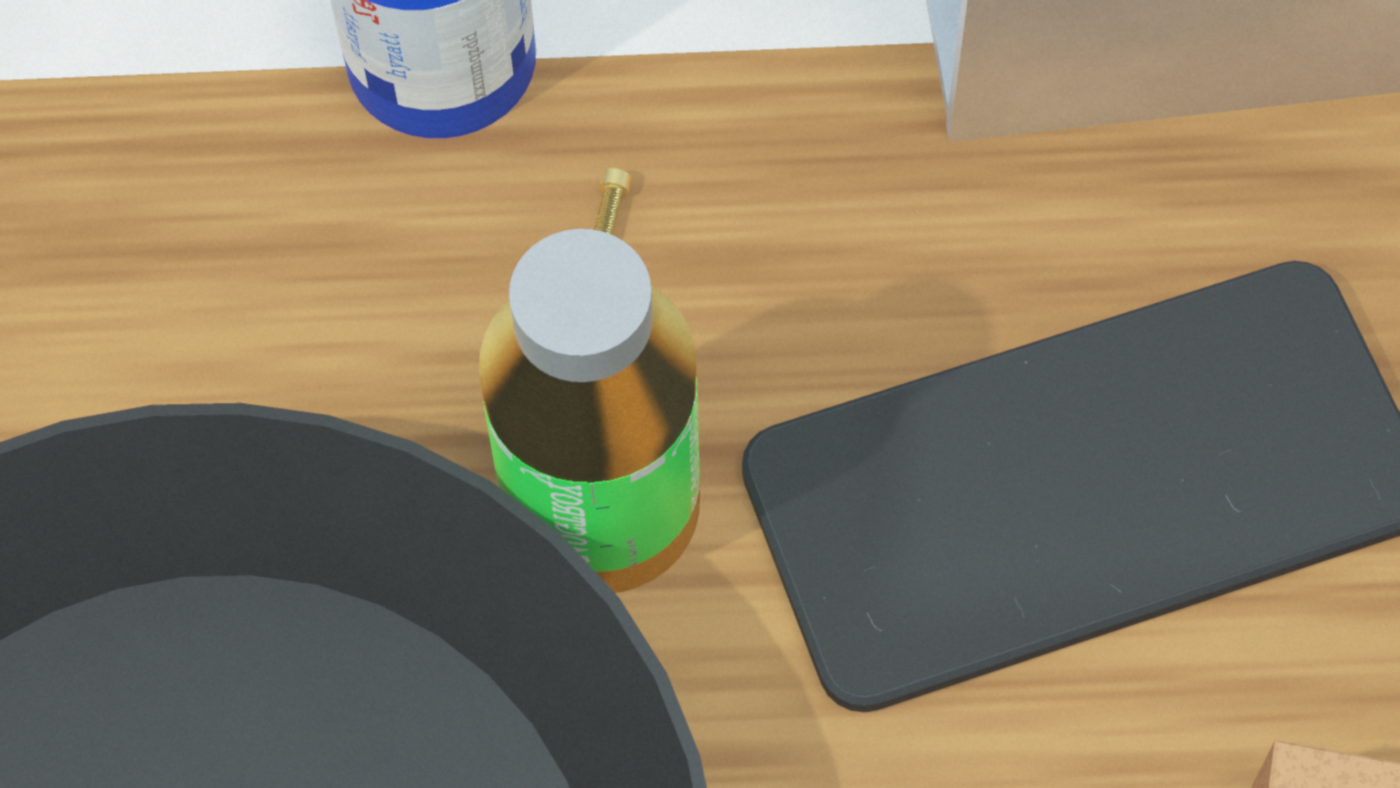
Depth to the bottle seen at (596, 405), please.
About 65.2 centimetres.
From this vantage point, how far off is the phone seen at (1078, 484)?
About 73.5 centimetres.
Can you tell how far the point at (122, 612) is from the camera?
About 72.8 centimetres.
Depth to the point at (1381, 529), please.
About 72.9 centimetres.
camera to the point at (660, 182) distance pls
About 78.1 centimetres.
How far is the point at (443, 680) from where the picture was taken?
About 72.0 centimetres.
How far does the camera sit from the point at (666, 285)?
About 76.8 centimetres.
